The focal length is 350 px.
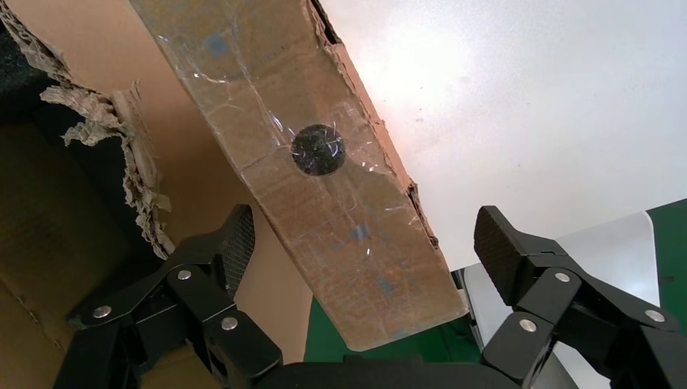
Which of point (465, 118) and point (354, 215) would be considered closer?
point (354, 215)

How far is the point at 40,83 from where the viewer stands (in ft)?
1.002

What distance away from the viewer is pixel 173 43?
0.115 m

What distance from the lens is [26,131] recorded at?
0.405 meters

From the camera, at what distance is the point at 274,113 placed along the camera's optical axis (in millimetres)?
122

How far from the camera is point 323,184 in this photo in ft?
0.429

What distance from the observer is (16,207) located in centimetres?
38.4

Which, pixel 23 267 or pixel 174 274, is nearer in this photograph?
pixel 174 274

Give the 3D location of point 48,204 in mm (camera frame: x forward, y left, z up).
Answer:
(411, 349, -7)

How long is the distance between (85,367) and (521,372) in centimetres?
9.1

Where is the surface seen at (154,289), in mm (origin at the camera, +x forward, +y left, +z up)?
(103, 56, -27)

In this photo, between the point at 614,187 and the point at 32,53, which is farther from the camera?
the point at 614,187

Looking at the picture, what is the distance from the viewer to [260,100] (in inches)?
4.74

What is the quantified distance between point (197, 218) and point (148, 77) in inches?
3.61

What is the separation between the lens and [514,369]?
0.071 m

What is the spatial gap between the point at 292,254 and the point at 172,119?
14.2 centimetres

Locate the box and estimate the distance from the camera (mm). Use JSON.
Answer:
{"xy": [324, 186], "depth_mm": 131}

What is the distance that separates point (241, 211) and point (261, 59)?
0.063 m
